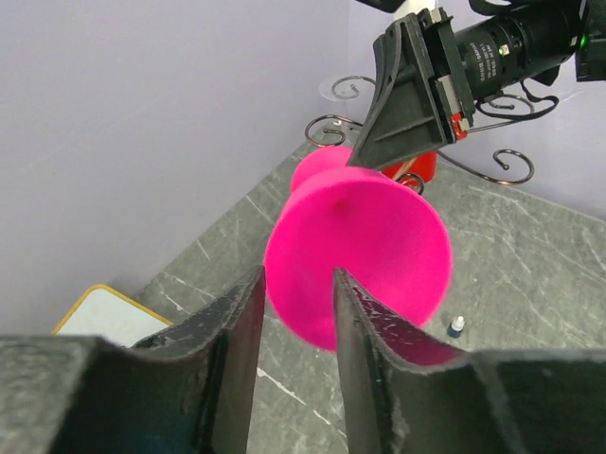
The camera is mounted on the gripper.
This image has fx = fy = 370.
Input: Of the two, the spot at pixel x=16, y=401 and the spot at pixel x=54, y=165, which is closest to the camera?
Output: the spot at pixel x=16, y=401
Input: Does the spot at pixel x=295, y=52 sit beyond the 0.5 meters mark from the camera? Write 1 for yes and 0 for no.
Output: 1
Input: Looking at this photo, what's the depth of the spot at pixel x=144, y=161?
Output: 0.581 meters
